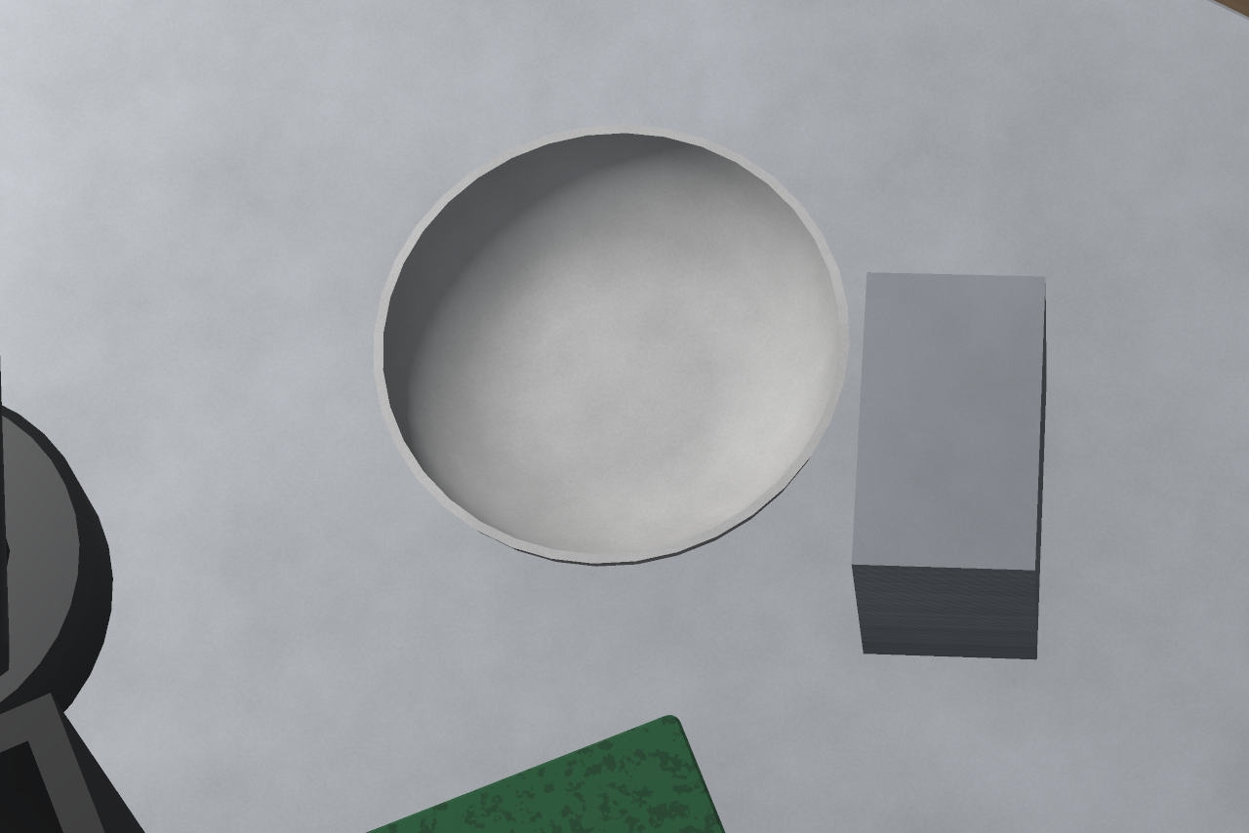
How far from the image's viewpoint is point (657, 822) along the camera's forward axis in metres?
1.253

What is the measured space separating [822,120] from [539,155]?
9.8 cm

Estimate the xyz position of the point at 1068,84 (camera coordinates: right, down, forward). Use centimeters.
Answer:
(14.3, -10.7, 137.2)

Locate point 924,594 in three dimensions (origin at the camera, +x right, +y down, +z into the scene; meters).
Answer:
(0.088, 0.052, 1.252)

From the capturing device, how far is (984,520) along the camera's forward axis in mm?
1235

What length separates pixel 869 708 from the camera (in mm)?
1298

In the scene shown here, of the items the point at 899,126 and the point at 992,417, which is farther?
the point at 899,126

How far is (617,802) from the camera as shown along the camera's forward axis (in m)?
1.256

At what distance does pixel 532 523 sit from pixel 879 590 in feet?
0.402

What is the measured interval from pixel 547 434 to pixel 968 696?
6.18 inches

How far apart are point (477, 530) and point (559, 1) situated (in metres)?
0.205

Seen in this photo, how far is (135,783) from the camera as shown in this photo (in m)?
1.311

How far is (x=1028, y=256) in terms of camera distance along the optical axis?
4.431ft

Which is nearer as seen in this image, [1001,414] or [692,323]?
[1001,414]

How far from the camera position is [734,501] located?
131.0 cm

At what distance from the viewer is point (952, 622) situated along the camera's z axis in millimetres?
1273

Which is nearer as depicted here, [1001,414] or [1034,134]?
[1001,414]
